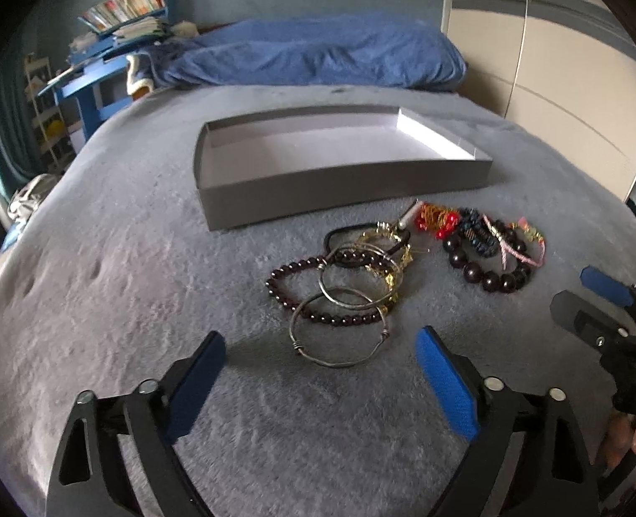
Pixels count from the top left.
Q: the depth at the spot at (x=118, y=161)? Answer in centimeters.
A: It's 28.8 cm away.
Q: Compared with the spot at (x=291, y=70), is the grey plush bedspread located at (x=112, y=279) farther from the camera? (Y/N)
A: N.
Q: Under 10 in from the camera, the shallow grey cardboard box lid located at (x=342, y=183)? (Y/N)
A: Y.
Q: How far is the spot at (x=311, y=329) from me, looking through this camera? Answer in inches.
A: Looks like 5.1 in.
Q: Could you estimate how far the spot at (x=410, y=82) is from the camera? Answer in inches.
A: Looks like 30.8 in.
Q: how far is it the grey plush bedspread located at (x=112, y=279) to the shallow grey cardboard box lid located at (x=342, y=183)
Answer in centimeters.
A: Around 18.7 cm, point to point.
